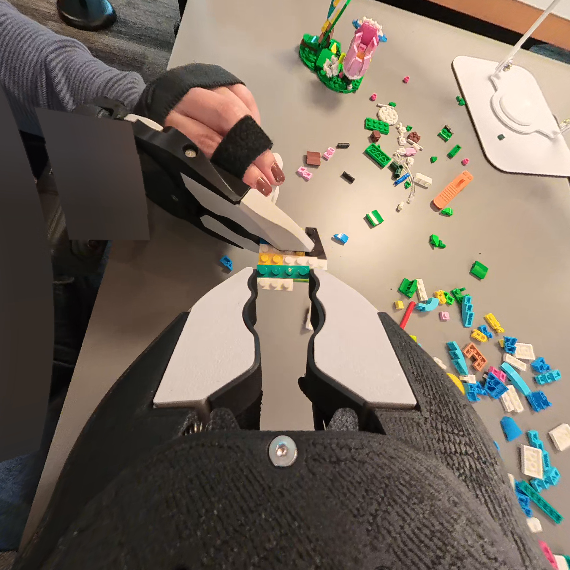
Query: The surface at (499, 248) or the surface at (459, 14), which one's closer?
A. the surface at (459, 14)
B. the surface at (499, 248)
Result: B
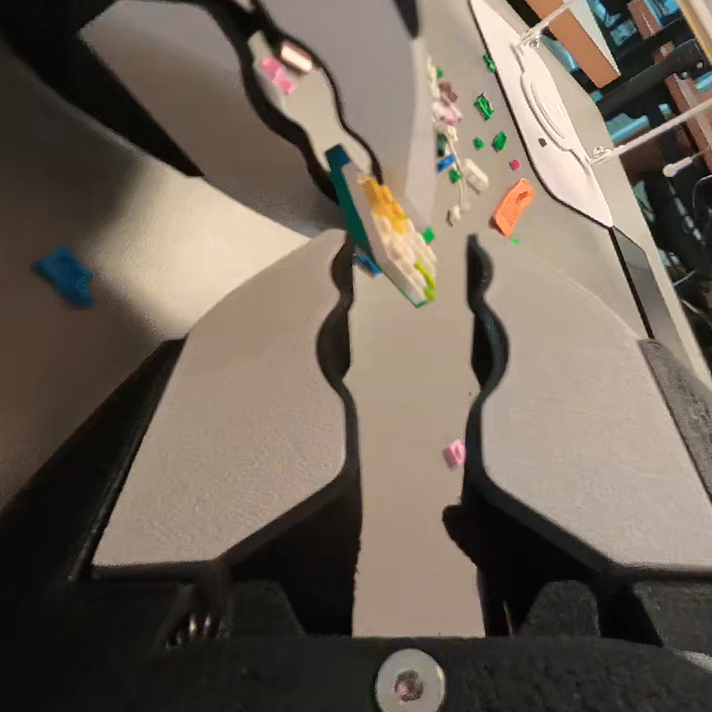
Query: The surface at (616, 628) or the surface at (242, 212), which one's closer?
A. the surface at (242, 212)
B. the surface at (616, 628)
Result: B
